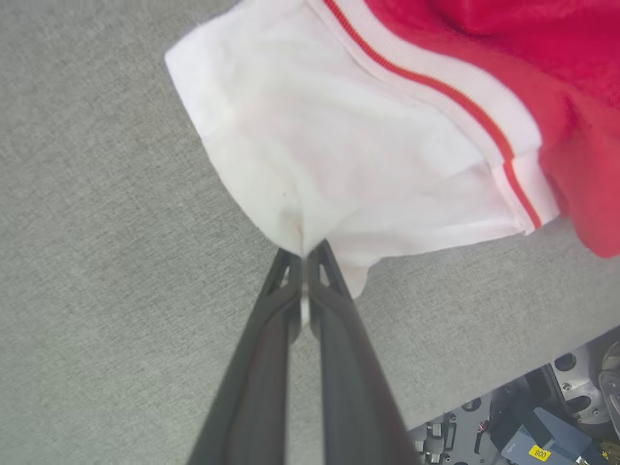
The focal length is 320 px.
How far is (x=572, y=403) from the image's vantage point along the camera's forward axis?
39.6cm

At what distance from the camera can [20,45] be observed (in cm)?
13.0

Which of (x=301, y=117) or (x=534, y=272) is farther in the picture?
(x=534, y=272)

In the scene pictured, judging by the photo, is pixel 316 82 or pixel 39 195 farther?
pixel 39 195

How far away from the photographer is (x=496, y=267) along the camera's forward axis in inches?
5.87

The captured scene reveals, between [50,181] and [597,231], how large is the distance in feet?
0.763

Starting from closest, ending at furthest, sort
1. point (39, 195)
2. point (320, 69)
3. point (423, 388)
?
1. point (320, 69)
2. point (39, 195)
3. point (423, 388)

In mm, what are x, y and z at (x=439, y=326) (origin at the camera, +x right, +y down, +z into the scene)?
(66, 48, 159)

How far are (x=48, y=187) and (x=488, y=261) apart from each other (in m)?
0.209

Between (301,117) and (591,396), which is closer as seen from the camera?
(301,117)

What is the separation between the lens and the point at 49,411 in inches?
7.04

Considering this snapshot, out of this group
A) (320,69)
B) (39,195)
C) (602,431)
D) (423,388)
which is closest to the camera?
(320,69)

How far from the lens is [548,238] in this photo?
0.145m

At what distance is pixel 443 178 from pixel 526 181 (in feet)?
0.118

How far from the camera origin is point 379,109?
0.390 feet

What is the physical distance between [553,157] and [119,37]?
18.3cm

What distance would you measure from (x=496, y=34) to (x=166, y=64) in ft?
0.426

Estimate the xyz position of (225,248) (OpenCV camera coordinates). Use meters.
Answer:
(-0.039, 0.007, 0.146)

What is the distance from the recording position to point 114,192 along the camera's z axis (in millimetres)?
142

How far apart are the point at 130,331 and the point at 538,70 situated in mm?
213

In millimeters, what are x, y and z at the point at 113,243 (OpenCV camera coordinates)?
(-91, 5, 148)

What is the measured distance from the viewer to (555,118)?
108 millimetres

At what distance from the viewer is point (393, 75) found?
117mm
